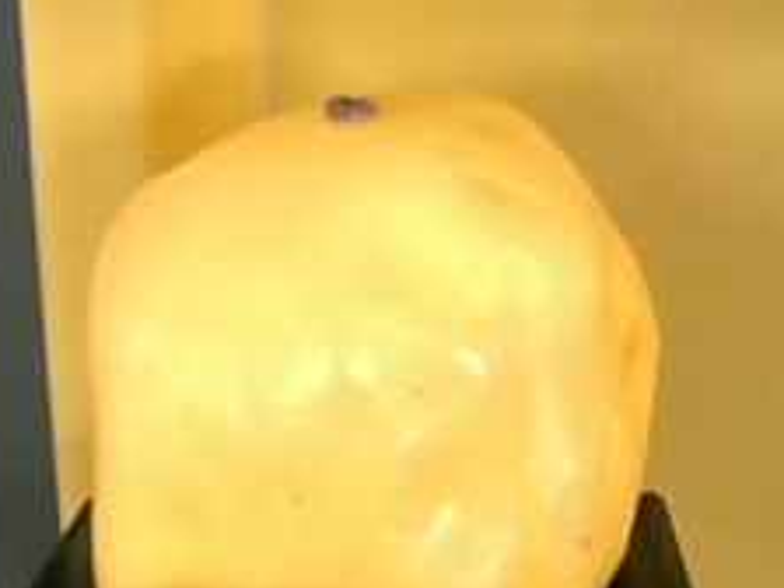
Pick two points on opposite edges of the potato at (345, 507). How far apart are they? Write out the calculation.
Actual span ~ 5.2 cm
Edge pixels: (96, 507), (631, 507)
Span in pixels = 631 - 96 = 535 px
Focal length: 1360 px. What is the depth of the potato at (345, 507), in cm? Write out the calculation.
Distance from the camera = focal length * actual span / span in pixels = 1360 * 5.2 / 535 = 13.2 cm
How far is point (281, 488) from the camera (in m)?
0.123
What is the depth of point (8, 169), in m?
0.190
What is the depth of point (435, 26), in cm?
18.0
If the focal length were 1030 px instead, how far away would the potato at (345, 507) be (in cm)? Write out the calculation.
Distance from the camera = focal length * actual span / span in pixels = 1030 * 5.2 / 535 = 10.0 cm
